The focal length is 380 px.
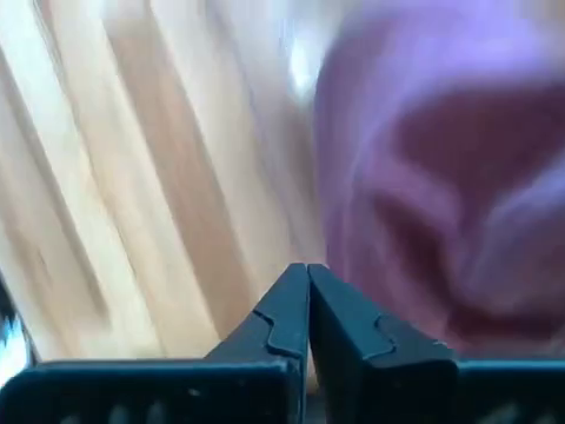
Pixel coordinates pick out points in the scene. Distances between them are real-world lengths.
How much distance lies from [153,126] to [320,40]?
13.7 cm

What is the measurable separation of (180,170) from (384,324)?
0.812 feet

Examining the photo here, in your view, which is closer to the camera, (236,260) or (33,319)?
(236,260)

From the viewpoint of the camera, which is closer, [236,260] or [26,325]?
[236,260]

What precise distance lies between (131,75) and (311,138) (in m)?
0.14

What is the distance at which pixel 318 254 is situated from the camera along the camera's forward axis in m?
0.28

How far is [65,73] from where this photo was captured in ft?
0.95

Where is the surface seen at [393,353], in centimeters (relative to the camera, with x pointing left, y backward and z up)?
(-1.7, -5.9, -2.2)

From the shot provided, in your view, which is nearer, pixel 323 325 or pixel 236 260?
pixel 323 325

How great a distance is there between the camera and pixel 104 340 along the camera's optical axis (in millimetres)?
333

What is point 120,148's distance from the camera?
0.30 m

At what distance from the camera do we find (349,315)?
2.88 inches

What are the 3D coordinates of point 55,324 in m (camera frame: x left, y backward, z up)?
(0.206, -0.338, -0.102)

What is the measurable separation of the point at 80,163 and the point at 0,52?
0.11m

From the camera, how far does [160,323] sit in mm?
320

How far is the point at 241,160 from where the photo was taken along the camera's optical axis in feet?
0.92

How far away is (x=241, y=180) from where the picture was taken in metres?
0.28

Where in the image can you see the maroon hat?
(480, 177)
